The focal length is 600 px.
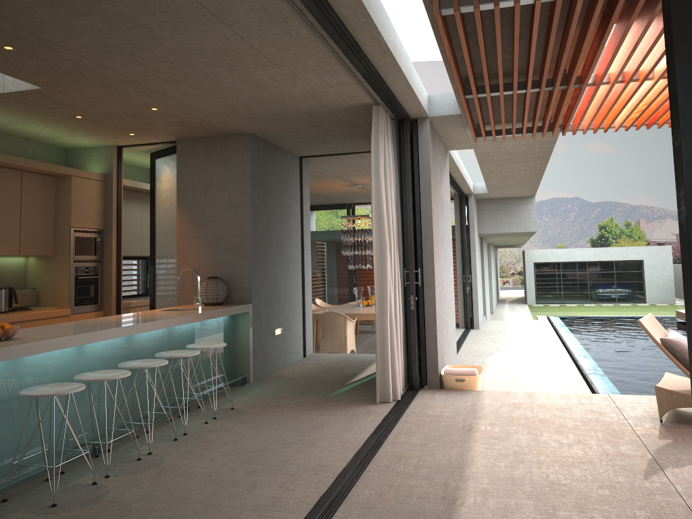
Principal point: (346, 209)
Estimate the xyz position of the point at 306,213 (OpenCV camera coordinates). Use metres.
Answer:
(-0.60, 0.06, 9.09)

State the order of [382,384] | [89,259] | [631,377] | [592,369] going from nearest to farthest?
[382,384] < [89,259] < [631,377] < [592,369]

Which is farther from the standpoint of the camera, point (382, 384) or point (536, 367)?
point (536, 367)

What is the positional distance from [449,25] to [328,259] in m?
12.5

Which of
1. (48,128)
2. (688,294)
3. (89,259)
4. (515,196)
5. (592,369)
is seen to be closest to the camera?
(688,294)

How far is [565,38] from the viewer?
4005 mm

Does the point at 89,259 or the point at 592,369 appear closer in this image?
the point at 89,259

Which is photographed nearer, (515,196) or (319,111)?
(319,111)

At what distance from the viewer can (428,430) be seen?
4.84m

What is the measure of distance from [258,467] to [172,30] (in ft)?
9.85

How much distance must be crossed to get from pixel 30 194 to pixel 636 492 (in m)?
6.50

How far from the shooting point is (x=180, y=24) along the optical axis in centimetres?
395

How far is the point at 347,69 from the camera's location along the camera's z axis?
4887 mm

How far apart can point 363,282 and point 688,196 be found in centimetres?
1762

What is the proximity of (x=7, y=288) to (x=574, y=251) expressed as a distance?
27867 millimetres

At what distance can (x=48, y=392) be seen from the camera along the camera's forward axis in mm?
3690

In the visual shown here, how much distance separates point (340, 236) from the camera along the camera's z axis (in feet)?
53.2

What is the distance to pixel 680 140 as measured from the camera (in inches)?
91.2

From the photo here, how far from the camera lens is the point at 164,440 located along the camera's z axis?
468 cm

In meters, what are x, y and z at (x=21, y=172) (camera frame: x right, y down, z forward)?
(-3.63, -0.41, 6.69)

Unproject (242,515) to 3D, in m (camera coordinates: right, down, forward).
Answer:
(-0.56, 1.67, 3.25)

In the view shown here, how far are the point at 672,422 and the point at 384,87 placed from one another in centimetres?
371

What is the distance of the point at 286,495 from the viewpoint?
3.52 metres
